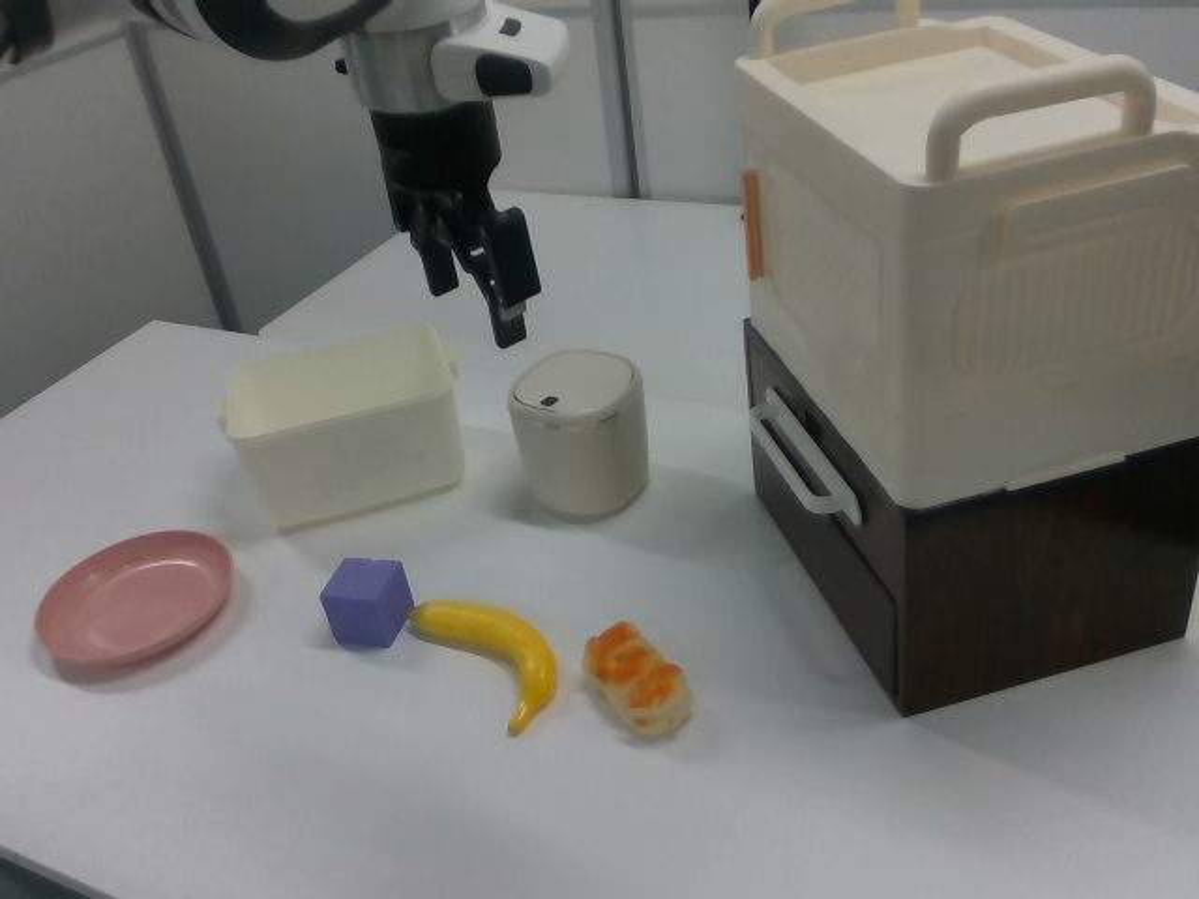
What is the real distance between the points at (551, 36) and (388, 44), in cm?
9.4
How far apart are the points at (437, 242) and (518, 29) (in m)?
0.19
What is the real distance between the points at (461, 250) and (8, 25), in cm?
27.3
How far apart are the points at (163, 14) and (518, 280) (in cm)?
25.2
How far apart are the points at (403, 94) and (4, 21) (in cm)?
20.4
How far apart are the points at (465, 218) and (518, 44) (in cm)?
11.5
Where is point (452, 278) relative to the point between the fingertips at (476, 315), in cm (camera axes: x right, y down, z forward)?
-2.1, -3.0, 2.6
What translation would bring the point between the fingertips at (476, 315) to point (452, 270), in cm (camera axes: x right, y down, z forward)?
-2.0, -3.5, 2.3
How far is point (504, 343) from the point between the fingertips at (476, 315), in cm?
5.0
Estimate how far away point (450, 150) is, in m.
0.68
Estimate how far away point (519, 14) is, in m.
0.67
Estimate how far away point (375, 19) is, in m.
0.62
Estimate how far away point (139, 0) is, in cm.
60.4
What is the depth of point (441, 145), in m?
0.68
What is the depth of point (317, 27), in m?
0.57
